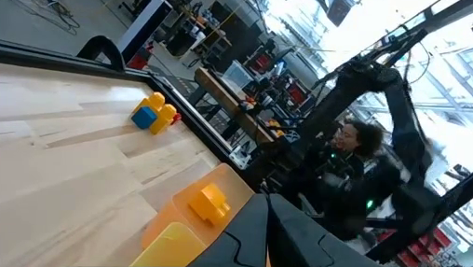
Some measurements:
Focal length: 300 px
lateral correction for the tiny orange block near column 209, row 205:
left
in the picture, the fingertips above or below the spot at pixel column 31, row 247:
above
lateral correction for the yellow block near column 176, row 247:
left
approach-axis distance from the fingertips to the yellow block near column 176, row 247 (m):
0.15
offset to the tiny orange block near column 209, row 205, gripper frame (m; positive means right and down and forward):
[-0.06, +0.18, +0.33]
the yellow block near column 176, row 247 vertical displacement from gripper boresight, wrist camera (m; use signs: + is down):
+0.13
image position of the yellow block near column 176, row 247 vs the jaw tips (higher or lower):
lower
